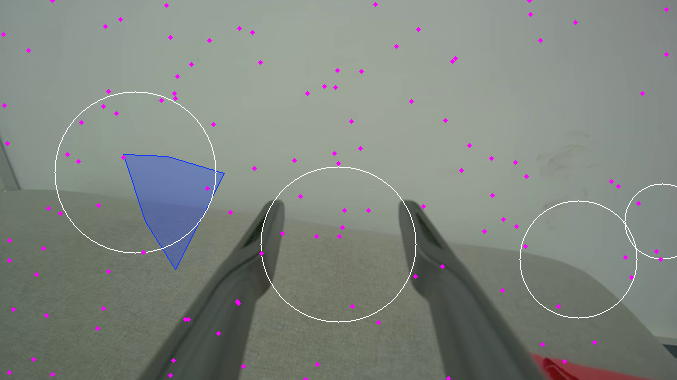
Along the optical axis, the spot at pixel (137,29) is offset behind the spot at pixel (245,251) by 0.51 m.
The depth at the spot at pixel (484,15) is 0.48 m.
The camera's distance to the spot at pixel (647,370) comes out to 0.26 m.
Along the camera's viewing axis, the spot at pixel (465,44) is 0.50 m out.
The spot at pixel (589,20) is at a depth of 0.45 m.
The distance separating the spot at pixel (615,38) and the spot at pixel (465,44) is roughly 0.24 m.
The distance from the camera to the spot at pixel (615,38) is 0.45 m.
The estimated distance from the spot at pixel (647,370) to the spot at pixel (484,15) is 0.52 m.
